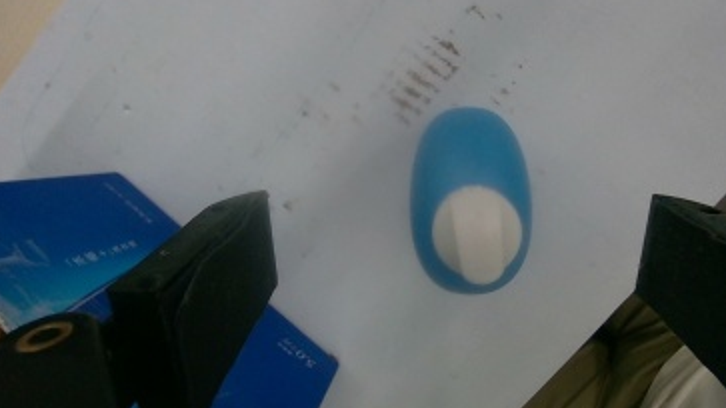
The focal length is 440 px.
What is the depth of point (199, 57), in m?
0.348
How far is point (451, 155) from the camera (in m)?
0.192
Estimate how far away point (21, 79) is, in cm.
36.0
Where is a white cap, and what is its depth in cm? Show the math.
Position in the image: (479, 223)
Endpoints: (445, 200), (507, 262)
Apparent size = sqrt((507 - 445)^2 + (262 - 200)^2) = 88 px
Real size ≈ 3.3 cm
Depth = focal length * real size / apparent size = 440 * 3.3 / 88 = 16.5 cm
